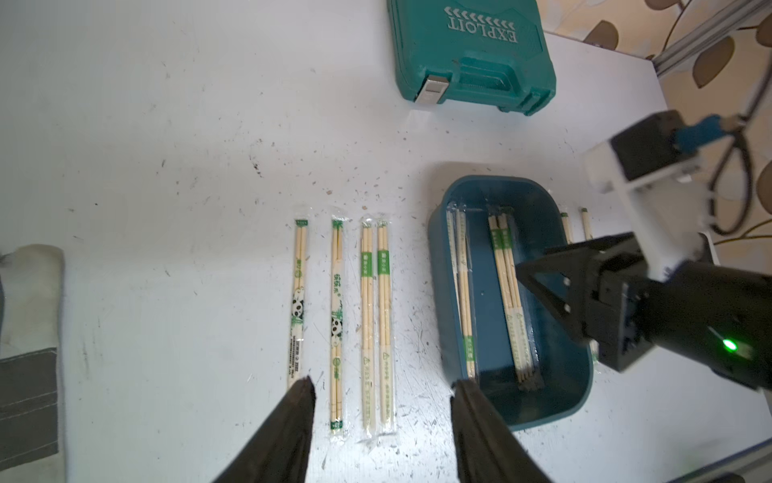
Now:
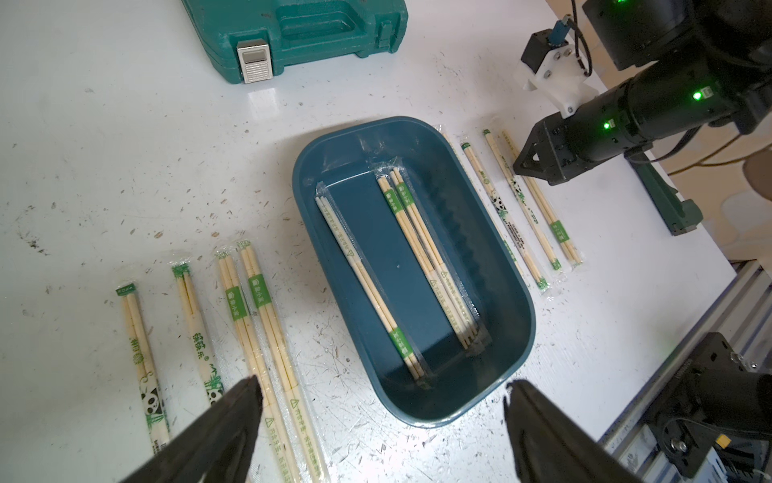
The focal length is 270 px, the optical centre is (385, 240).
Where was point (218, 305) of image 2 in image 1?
[353, 260]
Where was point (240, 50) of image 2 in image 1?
[428, 81]
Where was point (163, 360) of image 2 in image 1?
[310, 283]
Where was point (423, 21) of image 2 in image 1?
[559, 97]
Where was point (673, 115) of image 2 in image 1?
moved
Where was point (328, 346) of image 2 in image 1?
[416, 326]
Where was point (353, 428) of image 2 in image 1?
[417, 396]
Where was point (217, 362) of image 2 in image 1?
[343, 300]
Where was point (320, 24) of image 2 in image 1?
[484, 77]
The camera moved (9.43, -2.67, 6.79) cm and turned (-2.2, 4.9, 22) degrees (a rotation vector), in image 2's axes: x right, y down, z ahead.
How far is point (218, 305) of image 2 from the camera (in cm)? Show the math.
In image 1: (353, 260)
Lens distortion: small
Corrected for the turn = (353, 260) rotated by (2.2, -4.9, -22) degrees = (338, 265)
Shift in x = 338 - 218 = 120 px
Pixels from centre = 338 - 385 = -47 px
Depth = (focal length * move right - pixels from centre * move ahead) / shift = (270 * 9.43 - (-47) * 6.79) / 120 = (2546.1 - (-319.13)) / 120 = 2865.23 / 120 = 23.9 cm
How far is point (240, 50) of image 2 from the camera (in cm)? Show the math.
In image 1: (428, 81)
Lens distortion: small, but non-square pixels can throw off triangulation
Depth ~ 27.0 cm
